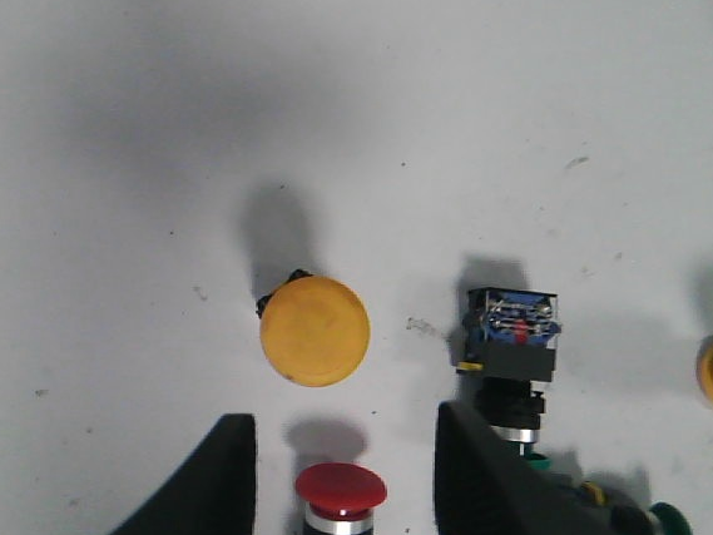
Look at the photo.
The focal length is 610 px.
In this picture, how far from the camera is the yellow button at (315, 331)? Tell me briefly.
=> Roughly 21.3 centimeters from the viewpoint.
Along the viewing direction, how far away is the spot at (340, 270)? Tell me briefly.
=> Somewhere near 29.0 centimeters.
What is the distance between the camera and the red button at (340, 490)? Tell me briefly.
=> About 26.1 centimeters.
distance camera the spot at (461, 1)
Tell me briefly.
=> It's 31.0 centimeters away.
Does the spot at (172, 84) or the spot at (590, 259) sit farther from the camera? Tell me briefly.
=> The spot at (590, 259) is farther.
